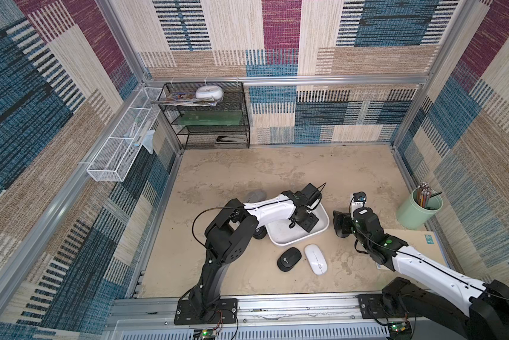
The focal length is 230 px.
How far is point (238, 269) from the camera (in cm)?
84.3
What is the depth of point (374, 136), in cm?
124.2
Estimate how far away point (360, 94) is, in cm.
104.6
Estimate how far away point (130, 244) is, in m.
0.858
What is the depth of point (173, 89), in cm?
95.4
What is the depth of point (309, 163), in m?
1.151
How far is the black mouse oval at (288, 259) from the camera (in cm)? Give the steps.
Opposite edges: (279, 270), (297, 248)
Actual size: about 10.2 cm
Size in pixels = sqrt((297 - 279)^2 + (270 - 248)^2) = 28 px
Distance = focal length * actual size / size in pixels = 230 * 10.2 / 28 = 83.8 cm
